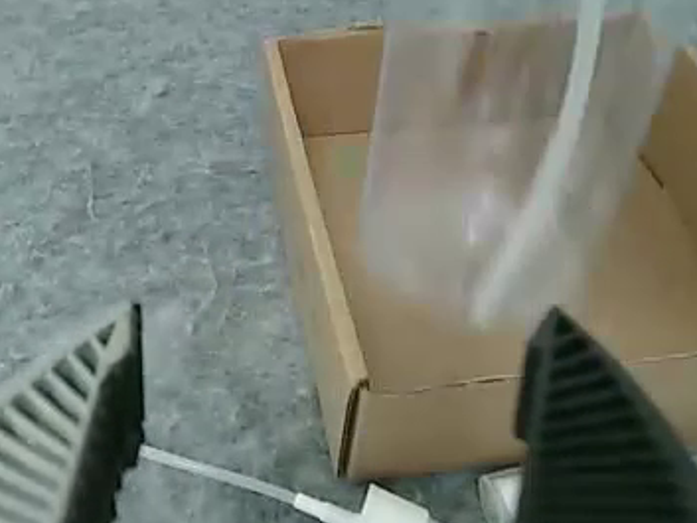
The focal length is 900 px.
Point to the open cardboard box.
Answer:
(449, 431)

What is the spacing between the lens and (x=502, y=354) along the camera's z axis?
1.144 ft

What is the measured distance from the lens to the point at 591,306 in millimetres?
371

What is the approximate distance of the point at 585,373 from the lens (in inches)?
4.50

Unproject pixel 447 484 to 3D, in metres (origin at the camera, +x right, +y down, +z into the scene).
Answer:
(0.029, 0.068, 0.292)

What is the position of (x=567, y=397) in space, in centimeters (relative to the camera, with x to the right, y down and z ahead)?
(2.5, 1.5, 11.0)

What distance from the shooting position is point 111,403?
10.8 cm

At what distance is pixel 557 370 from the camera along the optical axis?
0.116 m

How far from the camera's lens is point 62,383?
104 mm

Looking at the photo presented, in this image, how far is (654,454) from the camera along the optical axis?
99 millimetres

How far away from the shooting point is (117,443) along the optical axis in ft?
0.366
